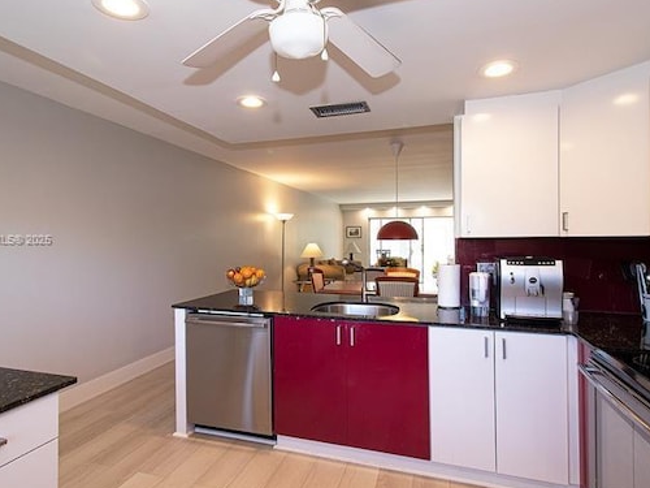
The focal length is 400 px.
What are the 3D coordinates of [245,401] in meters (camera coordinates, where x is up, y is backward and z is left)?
(-1.03, -2.59, 0.53)

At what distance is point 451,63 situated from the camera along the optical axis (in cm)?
208

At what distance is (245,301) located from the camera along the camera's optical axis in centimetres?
282

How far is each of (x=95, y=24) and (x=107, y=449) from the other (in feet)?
8.07

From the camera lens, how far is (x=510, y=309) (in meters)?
2.38

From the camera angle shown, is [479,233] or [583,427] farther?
[479,233]

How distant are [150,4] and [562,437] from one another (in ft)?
9.04

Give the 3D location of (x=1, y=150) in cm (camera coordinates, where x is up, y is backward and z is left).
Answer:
(64, -258, 222)

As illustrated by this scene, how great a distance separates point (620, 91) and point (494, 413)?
6.02 feet

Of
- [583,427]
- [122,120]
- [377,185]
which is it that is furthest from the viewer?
[377,185]

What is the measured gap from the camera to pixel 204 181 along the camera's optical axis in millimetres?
4960

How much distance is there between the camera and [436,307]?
106 inches

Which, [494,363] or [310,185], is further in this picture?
[310,185]

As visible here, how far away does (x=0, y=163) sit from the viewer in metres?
2.57

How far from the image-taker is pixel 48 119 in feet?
9.53

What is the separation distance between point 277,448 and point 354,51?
235cm

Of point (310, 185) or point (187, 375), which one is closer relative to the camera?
point (187, 375)

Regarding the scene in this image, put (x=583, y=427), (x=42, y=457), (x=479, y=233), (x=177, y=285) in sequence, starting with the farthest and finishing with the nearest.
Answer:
(x=177, y=285) > (x=479, y=233) > (x=583, y=427) > (x=42, y=457)

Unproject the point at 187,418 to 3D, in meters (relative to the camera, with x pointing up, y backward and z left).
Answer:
(-1.20, -2.70, 0.95)

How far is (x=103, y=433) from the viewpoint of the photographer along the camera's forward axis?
2.69m

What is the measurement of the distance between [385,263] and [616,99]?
317 inches

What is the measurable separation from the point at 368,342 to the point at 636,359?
3.95ft

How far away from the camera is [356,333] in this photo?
2.37 metres
